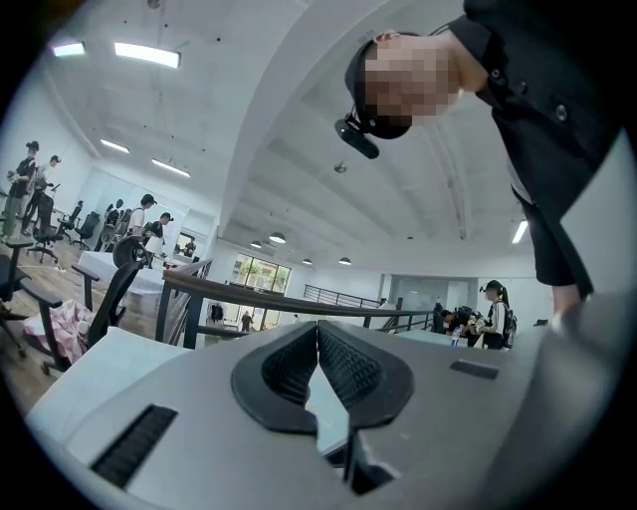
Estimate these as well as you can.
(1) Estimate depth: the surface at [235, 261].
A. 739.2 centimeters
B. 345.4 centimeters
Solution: A
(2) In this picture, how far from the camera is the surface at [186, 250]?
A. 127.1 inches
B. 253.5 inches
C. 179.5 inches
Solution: C
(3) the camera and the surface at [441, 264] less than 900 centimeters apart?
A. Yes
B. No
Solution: A
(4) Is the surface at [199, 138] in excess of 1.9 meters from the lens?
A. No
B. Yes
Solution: B
